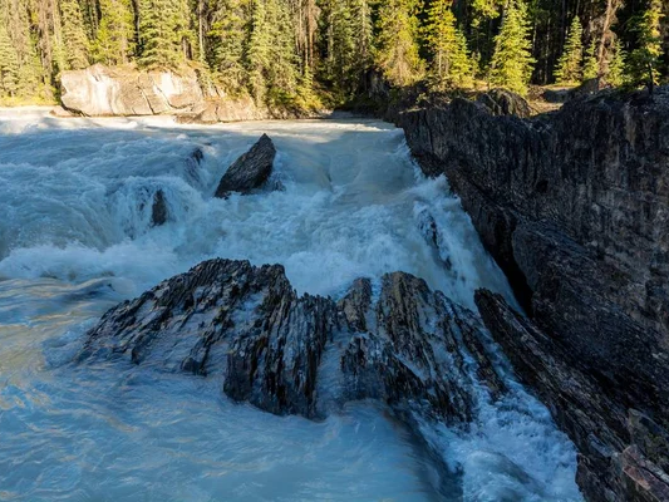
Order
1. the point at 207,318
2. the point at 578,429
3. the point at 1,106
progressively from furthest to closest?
the point at 1,106, the point at 207,318, the point at 578,429

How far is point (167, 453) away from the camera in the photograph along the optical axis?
6.32 m

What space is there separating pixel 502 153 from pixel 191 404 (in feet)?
35.9

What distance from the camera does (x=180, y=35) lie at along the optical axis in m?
45.6

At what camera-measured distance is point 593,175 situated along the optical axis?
32.1 feet

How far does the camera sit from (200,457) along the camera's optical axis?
632 cm

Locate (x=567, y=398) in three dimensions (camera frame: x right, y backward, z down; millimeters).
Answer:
(4118, -8437, 2605)

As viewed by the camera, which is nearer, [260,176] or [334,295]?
[334,295]

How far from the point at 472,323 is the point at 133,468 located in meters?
7.95

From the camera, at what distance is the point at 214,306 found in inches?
394

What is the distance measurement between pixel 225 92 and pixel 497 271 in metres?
35.2

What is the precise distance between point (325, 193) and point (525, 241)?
29.1 feet

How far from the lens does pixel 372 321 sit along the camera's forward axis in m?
10.6

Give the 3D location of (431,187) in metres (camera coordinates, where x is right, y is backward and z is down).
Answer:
(3.66, -17.96, -2.41)

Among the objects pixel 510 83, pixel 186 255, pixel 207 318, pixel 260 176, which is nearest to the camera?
pixel 207 318

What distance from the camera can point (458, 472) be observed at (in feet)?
22.5

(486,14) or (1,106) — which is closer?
(486,14)

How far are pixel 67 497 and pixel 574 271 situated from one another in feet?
32.6

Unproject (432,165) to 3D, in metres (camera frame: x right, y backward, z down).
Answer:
(4.03, -19.52, -3.55)

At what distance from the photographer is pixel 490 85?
2867 centimetres

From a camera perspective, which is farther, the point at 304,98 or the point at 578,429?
the point at 304,98

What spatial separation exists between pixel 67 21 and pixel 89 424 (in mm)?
58174

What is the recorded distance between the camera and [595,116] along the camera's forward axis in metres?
9.45
